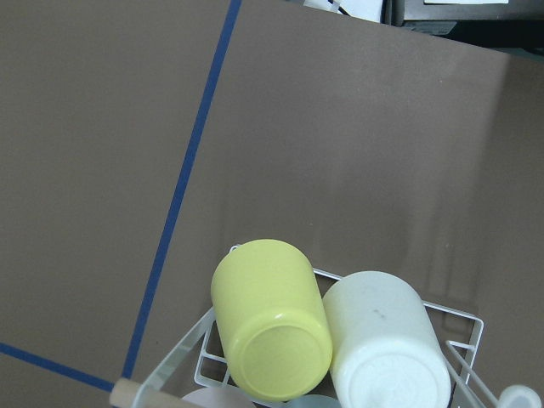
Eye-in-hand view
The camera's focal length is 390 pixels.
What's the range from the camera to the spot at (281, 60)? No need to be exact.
around 36 cm

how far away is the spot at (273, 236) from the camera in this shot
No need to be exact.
around 36 cm

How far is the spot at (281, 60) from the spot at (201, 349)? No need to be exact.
around 28 cm

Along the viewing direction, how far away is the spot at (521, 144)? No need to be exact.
around 34 cm

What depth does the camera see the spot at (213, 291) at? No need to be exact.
around 26 cm

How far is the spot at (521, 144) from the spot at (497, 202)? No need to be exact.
around 5 cm

